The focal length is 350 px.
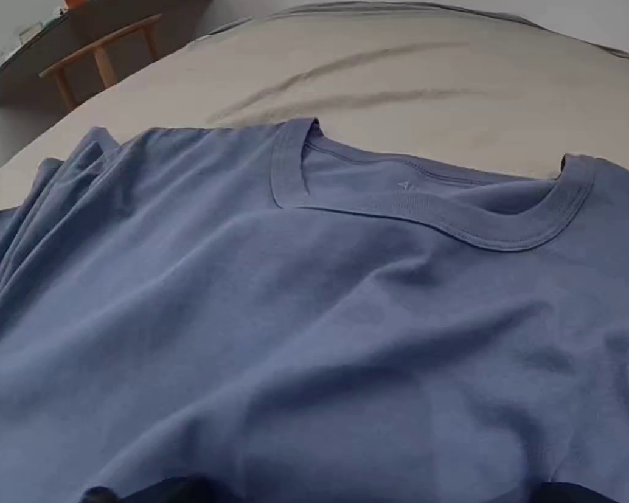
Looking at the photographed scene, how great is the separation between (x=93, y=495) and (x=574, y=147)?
32.2cm

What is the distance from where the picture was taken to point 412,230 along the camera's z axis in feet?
0.564

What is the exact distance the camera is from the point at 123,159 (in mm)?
226

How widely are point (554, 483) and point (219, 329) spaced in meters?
0.155

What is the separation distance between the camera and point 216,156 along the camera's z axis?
0.216 metres

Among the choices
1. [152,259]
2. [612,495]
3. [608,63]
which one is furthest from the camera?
[608,63]

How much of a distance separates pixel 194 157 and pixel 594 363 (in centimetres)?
25.4

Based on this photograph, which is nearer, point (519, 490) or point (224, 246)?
point (519, 490)

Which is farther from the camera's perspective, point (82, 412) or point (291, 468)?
point (82, 412)

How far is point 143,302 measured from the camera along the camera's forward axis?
16.8 centimetres

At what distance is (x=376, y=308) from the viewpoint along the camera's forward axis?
5.65 inches

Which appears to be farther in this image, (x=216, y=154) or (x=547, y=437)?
(x=216, y=154)

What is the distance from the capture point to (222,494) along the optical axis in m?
0.104

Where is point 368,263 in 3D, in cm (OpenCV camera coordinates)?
(2.6, 0.6, 16.4)

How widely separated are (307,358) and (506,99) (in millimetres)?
284

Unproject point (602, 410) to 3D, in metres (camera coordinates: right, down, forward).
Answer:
(0.117, 0.060, 0.096)

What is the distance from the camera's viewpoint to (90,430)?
0.130m

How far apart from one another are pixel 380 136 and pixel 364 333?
13.6cm

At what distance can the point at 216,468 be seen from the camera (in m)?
0.107

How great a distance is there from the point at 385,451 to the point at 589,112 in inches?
14.13

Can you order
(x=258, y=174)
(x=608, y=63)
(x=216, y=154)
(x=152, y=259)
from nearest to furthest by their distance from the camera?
(x=152, y=259) → (x=258, y=174) → (x=216, y=154) → (x=608, y=63)

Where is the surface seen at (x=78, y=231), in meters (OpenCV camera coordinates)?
(-0.150, -0.020, 0.193)

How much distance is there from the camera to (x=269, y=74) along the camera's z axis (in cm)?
35.6
